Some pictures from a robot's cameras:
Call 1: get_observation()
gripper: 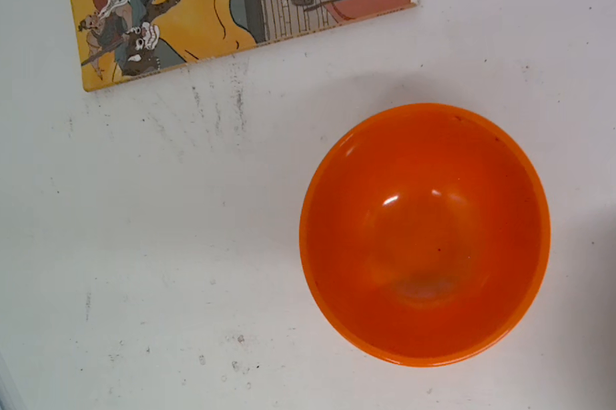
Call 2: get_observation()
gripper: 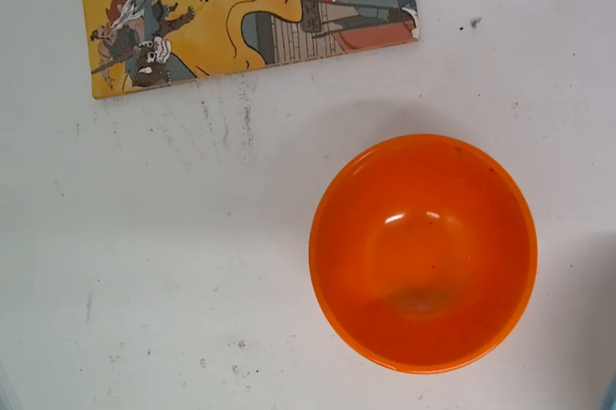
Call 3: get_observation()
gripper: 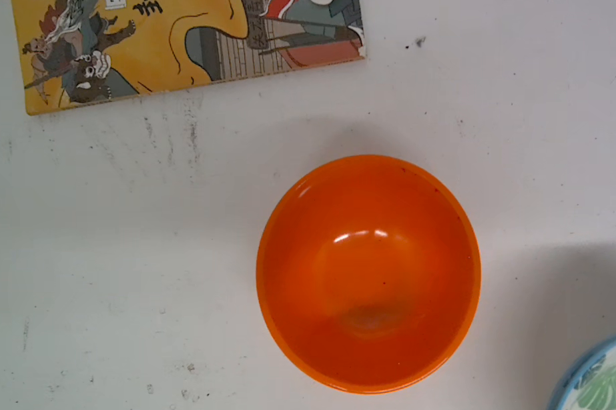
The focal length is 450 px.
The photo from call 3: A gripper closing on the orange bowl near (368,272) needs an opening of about 111 millimetres.
